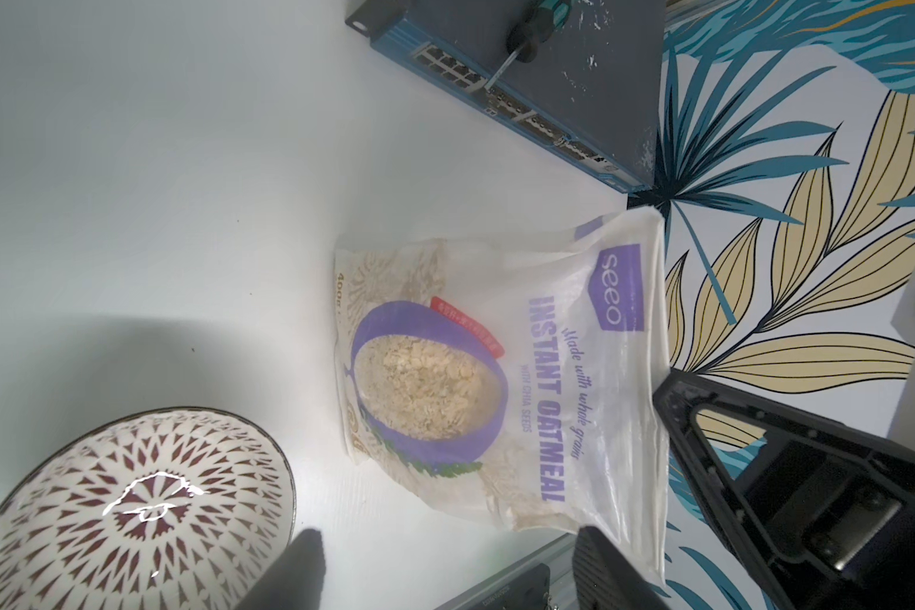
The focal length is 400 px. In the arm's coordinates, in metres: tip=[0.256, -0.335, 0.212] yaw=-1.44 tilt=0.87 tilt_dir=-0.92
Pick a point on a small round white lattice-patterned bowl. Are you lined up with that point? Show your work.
Small round white lattice-patterned bowl: pixel (137, 535)
Where the gripper would land if lowered vertically: (243, 413)
Gap right in the image ≈ -0.038 m
Gap up in the image ≈ -0.061 m
Image right, in the arm's axes = (cos(yaw), sin(yaw)) = (cos(-1.44), sin(-1.44)) = (0.130, -0.991)
Image up, in the arm's axes = (-sin(yaw), cos(yaw)) = (0.991, 0.130)
Move = gap right × image right + gap up × image up = -0.038 × (0.130, -0.991) + (-0.061) × (0.991, 0.130) = (-0.065, 0.030) m
Goal = tip + move = (0.256, -0.335) + (-0.065, 0.030) = (0.191, -0.305) m
Length of the move = √((-0.065)² + 0.030²) = 0.072 m
Lined up (within 0.02 m)? 0.072 ≥ 0.02, so no
